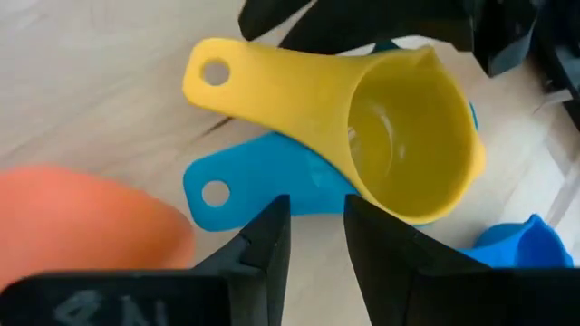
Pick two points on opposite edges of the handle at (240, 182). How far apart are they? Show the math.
Real size ≈ 6.0 cm
Edges: (184, 191), (332, 168)
Size in pixels = √((332 − 184)² + (191 − 168)²) = 150 px
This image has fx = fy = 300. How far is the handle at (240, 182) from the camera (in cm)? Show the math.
Distance = focal length × real size ÷ size in pixels = 300 × 6.0 ÷ 150 = 12.0 cm
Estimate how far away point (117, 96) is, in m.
0.141
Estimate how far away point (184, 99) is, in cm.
15.3
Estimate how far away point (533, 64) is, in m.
0.284
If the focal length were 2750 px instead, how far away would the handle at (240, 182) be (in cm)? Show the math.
Distance = focal length × real size ÷ size in pixels = 2750 × 6.0 ÷ 150 = 110.0 cm
